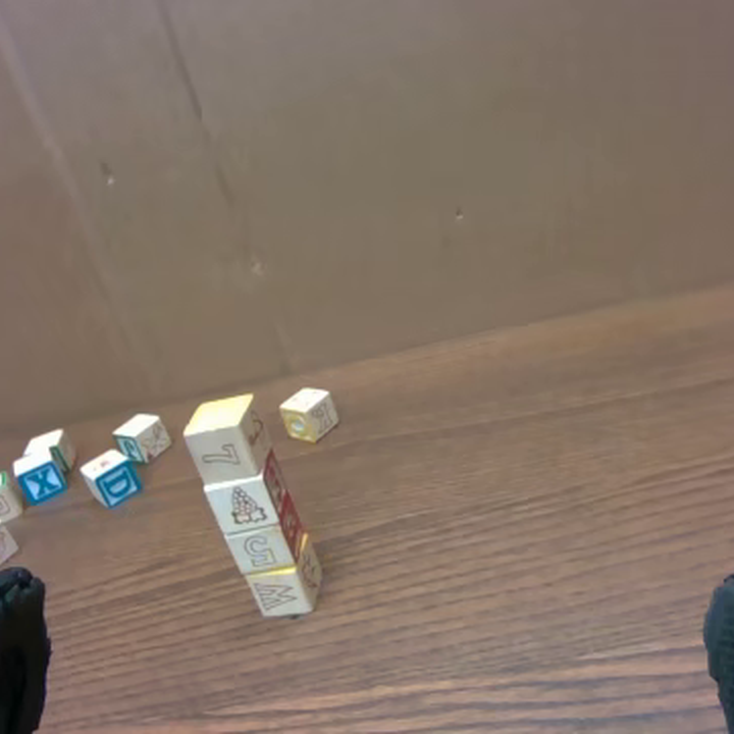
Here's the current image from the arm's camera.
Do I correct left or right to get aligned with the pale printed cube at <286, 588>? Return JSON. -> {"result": "left"}
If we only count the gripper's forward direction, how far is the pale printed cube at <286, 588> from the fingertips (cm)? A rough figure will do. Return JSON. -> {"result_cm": 20}
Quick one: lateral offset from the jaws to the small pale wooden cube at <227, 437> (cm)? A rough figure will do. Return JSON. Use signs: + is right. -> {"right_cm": -8}
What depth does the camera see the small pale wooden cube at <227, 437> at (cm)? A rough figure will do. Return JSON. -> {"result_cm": 31}
